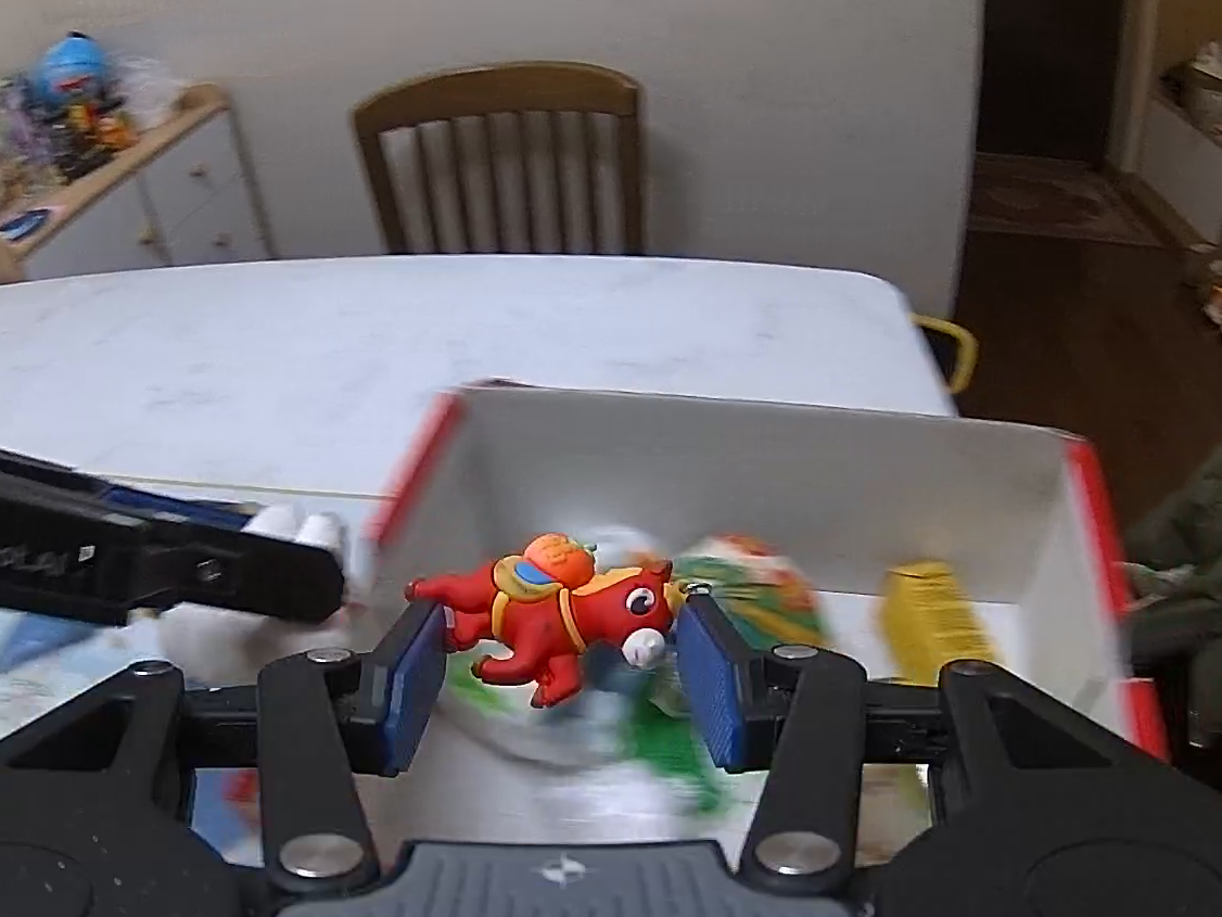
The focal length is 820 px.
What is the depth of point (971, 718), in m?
0.075
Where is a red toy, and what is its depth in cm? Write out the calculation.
Location: (542, 601)
Opposite edges: (527, 547), (577, 692)
Size in the image = √((577 - 527)² + (692 - 547)²) = 153 px
Physical size ≈ 2.9 cm
Distance from the camera = focal length × physical size / size in the image = 820 × 2.9 / 153 = 15.5 cm
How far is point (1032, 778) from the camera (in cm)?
6.0
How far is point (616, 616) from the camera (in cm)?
14.5
